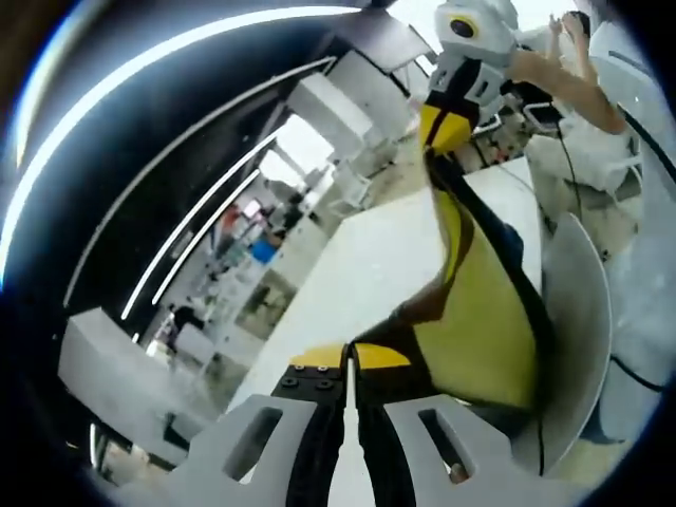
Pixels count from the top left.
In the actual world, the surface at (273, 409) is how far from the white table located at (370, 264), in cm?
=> About 88.1 cm.
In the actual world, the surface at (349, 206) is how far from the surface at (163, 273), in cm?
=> About 547.5 cm.
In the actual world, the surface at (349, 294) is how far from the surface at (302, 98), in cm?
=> About 441.5 cm.
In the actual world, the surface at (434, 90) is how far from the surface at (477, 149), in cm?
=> About 192.5 cm.
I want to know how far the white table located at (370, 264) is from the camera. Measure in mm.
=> About 926 mm.
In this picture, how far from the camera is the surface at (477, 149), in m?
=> About 1.599 m.
